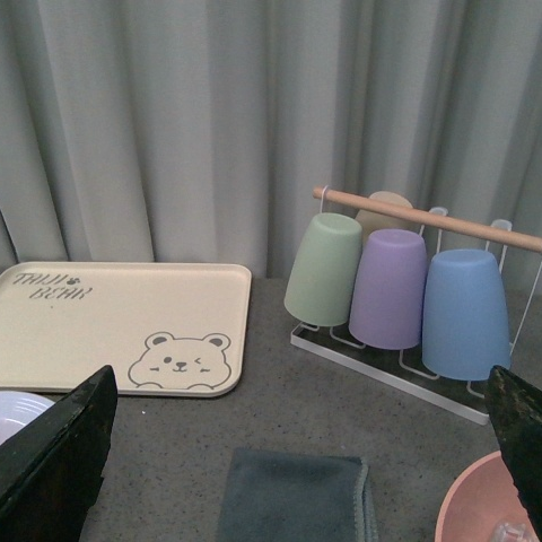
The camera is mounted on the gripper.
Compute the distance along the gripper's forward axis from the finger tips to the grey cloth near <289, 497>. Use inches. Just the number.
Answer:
5.9
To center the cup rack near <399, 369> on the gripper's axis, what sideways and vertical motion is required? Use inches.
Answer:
5.8 to the right, then 10.4 down
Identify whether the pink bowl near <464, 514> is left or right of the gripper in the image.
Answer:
right
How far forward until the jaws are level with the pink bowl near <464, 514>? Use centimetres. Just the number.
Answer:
9.5
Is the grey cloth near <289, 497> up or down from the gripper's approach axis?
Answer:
down
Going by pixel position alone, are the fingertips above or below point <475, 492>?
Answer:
above
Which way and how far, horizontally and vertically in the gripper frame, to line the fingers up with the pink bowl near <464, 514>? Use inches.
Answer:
4.9 to the right, then 8.0 down
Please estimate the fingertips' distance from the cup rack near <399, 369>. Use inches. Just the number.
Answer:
16.8
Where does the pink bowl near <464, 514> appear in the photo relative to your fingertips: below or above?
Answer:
below
